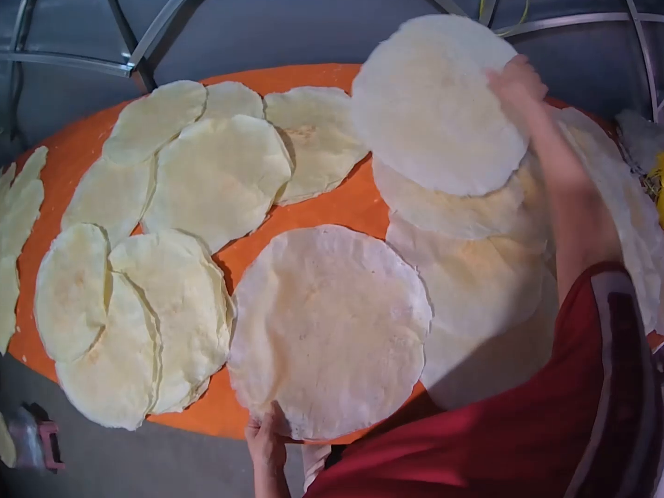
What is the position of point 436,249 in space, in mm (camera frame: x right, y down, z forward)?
(196, 1, 515)

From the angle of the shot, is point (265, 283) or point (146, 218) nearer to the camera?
point (265, 283)

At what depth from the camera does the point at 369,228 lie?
1.773ft

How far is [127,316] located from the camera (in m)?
0.458

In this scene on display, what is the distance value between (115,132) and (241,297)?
71.1 cm

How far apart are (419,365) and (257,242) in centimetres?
37.6

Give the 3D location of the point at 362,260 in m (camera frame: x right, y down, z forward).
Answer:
(0.056, 0.022, 0.518)

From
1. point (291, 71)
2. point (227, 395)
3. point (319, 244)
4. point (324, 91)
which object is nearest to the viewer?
point (227, 395)

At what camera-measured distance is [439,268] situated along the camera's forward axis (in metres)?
0.502

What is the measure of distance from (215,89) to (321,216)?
561 mm

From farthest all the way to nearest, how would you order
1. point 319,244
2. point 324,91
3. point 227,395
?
point 324,91
point 319,244
point 227,395

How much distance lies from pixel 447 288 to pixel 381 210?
0.198 metres

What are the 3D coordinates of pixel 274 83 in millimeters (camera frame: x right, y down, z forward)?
(-169, -484, 722)

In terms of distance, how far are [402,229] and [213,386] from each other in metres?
0.456

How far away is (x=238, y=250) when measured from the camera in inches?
21.12

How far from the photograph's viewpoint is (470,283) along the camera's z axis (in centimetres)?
48.2

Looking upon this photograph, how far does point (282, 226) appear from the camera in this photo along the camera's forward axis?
0.558 m

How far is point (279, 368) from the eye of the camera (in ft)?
1.406

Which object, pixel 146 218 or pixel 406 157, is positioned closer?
pixel 406 157

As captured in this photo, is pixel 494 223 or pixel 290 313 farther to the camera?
pixel 494 223

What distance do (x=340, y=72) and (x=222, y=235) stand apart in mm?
604

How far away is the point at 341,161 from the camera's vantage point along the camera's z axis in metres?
0.589

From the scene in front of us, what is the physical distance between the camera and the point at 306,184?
576mm
